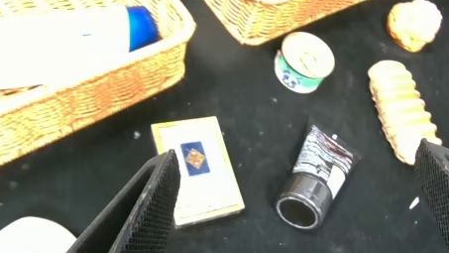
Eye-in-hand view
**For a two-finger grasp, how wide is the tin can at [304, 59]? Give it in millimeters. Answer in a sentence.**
For the tin can at [304, 59], the width is 60 mm.

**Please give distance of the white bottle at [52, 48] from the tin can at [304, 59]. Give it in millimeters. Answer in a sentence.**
The actual distance between the white bottle at [52, 48] and the tin can at [304, 59] is close to 243 mm.

